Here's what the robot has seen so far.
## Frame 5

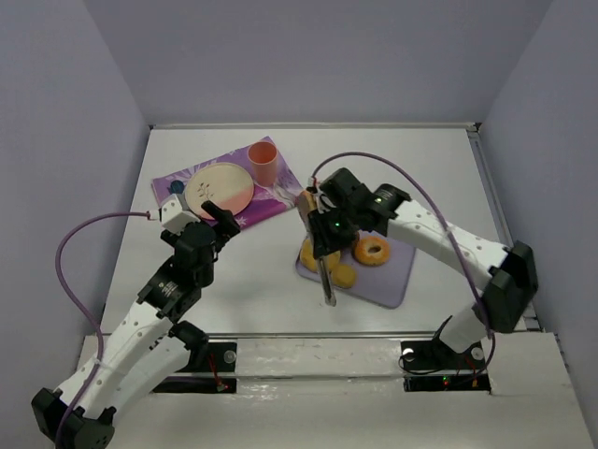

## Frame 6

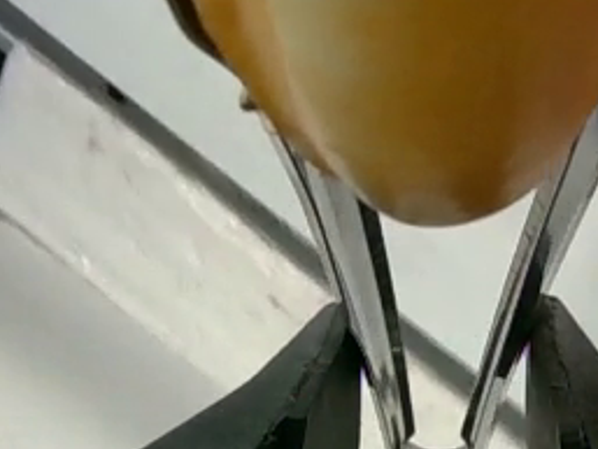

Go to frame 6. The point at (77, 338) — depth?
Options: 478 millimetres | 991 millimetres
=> 478 millimetres
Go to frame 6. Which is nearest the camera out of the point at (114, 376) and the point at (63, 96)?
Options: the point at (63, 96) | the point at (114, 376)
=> the point at (63, 96)
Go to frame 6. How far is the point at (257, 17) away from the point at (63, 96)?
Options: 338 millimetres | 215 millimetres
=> 338 millimetres
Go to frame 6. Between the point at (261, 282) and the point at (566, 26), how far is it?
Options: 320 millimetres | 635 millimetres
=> 320 millimetres
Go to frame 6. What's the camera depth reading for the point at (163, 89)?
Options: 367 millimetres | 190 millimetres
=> 367 millimetres
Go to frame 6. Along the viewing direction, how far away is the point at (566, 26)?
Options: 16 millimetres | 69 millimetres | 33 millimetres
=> 69 millimetres
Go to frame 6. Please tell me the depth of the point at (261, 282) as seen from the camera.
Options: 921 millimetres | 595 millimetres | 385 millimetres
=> 385 millimetres
